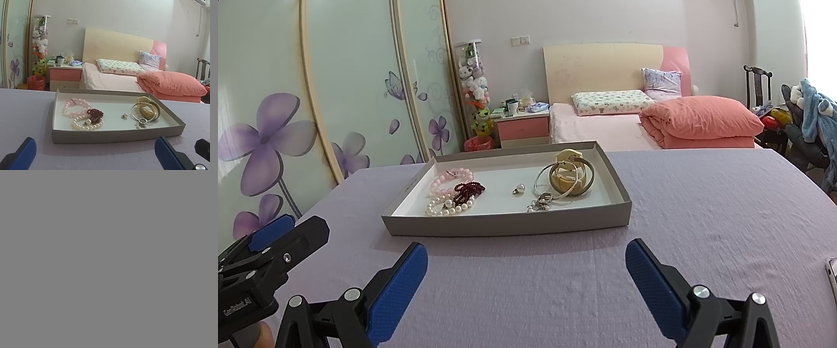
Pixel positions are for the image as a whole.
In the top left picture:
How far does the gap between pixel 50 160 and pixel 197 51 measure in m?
3.434

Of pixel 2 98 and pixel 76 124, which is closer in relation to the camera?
pixel 76 124

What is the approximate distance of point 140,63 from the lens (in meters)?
2.319

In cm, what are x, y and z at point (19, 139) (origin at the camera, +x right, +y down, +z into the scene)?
(-17.0, 10.6, 23.7)

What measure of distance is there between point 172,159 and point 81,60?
89.63 inches

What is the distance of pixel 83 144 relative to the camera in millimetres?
264

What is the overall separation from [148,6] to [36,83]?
7.172ft

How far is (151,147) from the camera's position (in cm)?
28.4

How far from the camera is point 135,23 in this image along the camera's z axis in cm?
225.5

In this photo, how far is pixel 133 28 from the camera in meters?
2.280

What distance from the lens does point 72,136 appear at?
25.1 cm

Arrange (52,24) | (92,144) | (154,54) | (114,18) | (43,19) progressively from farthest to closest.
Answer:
(154,54) → (114,18) → (52,24) → (43,19) → (92,144)

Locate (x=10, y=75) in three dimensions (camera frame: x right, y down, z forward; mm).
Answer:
(-1078, -140, 1410)

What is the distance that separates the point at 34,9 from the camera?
182.3cm

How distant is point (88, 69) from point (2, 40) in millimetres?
1167

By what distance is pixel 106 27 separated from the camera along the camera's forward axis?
218.7cm

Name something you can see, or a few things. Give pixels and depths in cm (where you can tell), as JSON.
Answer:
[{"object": "dark red bead bracelet", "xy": [95, 113]}, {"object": "shallow grey tray", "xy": [115, 134], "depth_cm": 27.3}, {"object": "pink bead bracelet", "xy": [73, 106]}, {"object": "white pearl strand", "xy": [87, 125]}, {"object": "coral quilt", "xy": [172, 84], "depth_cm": 129.3}, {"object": "bed", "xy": [120, 82], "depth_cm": 166.1}]

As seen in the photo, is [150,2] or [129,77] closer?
[129,77]
